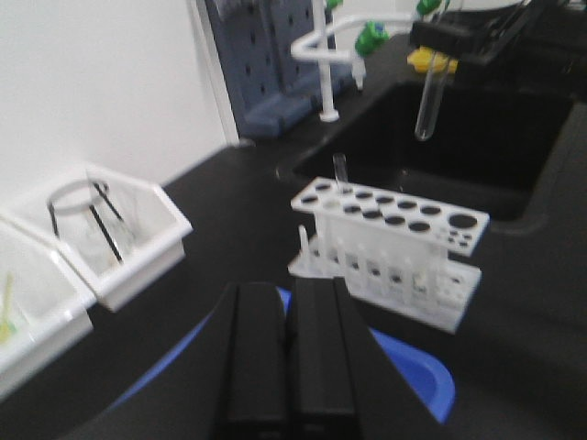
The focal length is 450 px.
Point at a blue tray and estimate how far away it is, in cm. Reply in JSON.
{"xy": [413, 367], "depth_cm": 43.8}
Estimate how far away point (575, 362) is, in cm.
44.2
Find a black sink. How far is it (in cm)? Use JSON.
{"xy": [477, 137], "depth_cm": 106.0}
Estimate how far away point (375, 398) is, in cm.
7.8
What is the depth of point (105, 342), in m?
0.557
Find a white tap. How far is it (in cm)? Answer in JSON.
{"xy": [330, 55], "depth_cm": 80.4}
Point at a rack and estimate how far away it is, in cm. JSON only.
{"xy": [394, 247], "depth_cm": 52.0}
